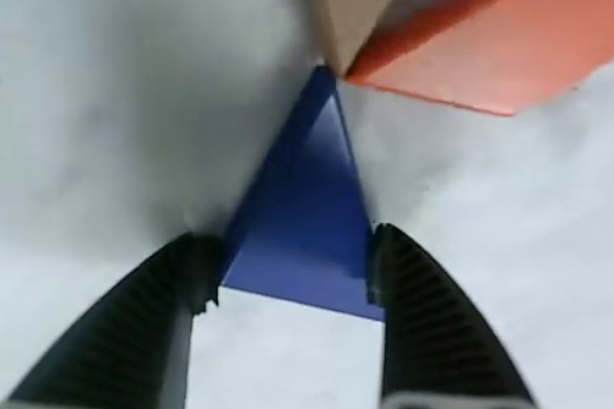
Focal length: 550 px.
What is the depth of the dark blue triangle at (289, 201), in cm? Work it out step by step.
Real size ≈ 2.8 cm
Edges: (236, 210), (362, 191)
Size in the image = sqrt((362 - 236)^2 + (210 - 191)^2) = 127 px
Distance from the camera = focal length * real size / size in the image = 550 * 2.8 / 127 = 12.1 cm
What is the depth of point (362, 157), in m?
0.12
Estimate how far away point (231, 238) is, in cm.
12.3
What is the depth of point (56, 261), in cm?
11.8
